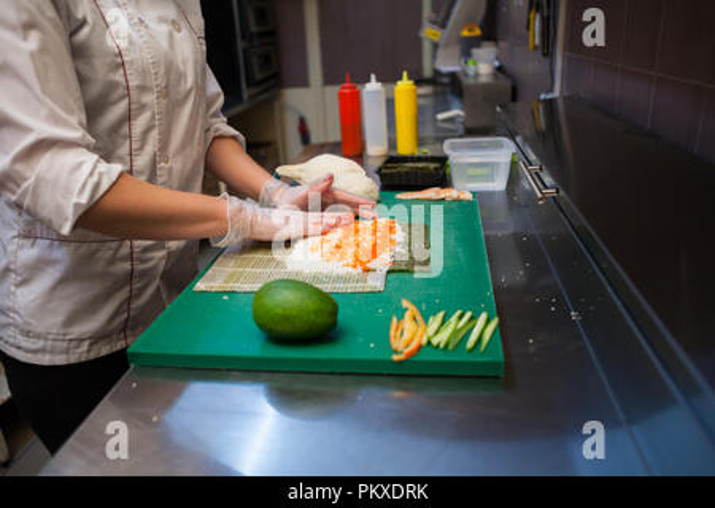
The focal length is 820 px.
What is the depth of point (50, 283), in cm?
103.5
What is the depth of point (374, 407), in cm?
83.1
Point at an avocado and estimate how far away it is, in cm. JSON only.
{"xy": [294, 310], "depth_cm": 88.2}
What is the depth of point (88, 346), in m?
1.057
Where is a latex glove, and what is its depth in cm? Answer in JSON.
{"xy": [274, 223], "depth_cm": 112.6}
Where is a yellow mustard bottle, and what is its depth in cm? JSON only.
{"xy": [405, 116], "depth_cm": 168.2}
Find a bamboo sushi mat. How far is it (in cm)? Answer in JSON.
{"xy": [275, 267], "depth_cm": 108.5}
